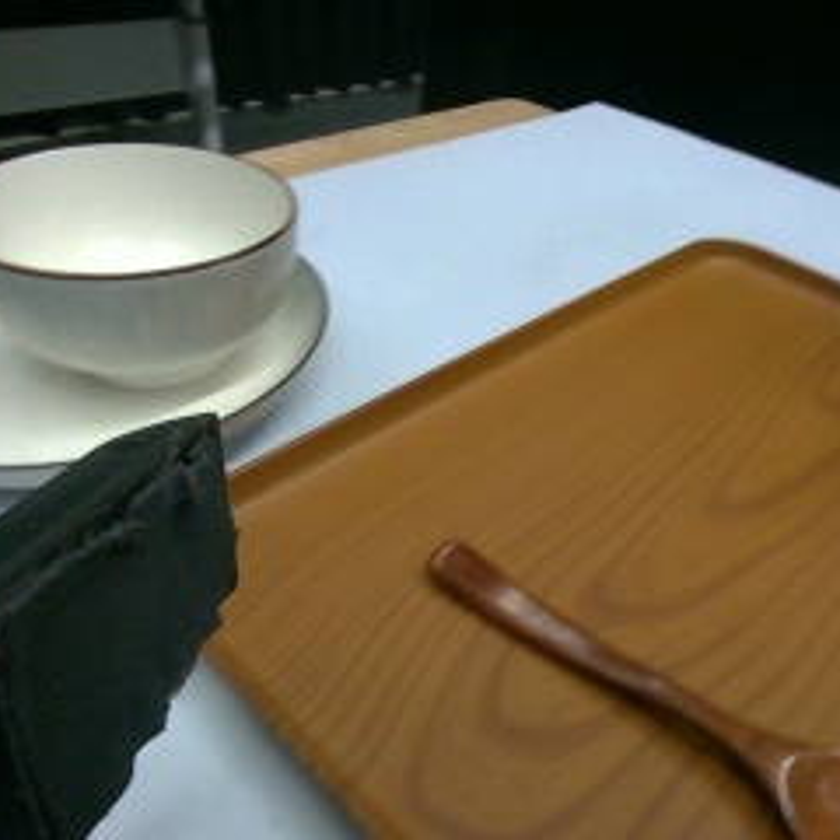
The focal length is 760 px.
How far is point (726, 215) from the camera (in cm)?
52.7
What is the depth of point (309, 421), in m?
0.30
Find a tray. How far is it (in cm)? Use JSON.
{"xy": [701, 449], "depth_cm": 31.3}
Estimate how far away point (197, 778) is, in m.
0.19
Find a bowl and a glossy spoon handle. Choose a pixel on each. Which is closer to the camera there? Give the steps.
Bowl: pixel (124, 239), depth ≈ 30.8 cm
Glossy spoon handle: pixel (463, 572), depth ≈ 23.9 cm
Comparison: 23.9 < 30.8
Answer: glossy spoon handle
